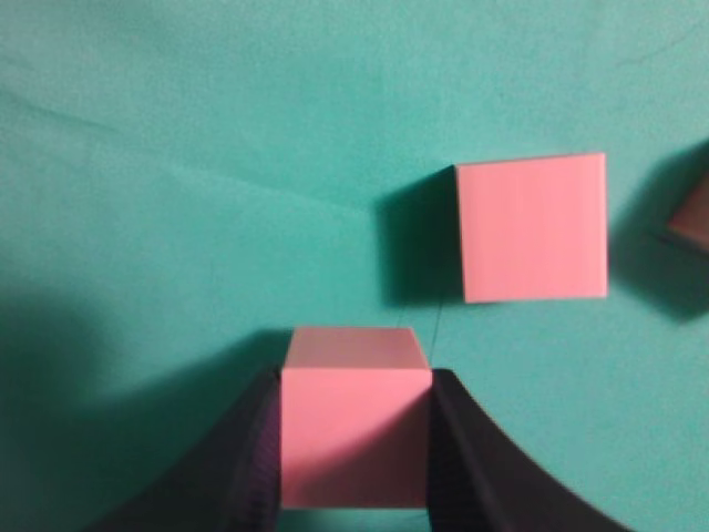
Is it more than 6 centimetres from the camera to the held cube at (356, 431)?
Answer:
yep
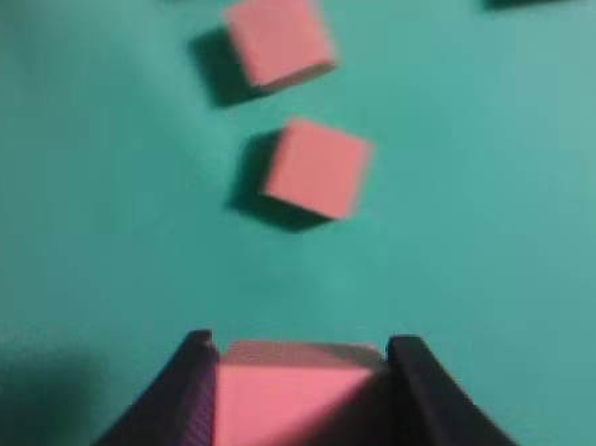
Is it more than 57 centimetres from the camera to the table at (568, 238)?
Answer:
nope
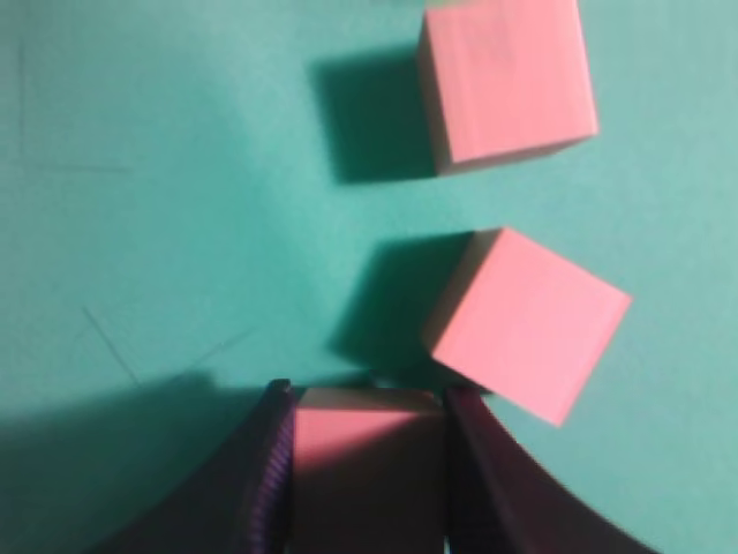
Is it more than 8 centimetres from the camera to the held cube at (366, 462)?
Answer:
yep
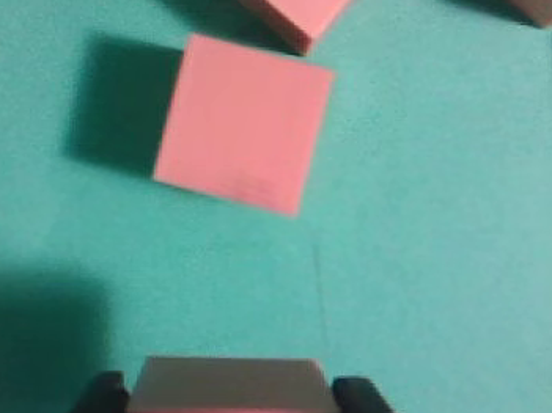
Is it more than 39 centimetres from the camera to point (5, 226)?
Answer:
nope
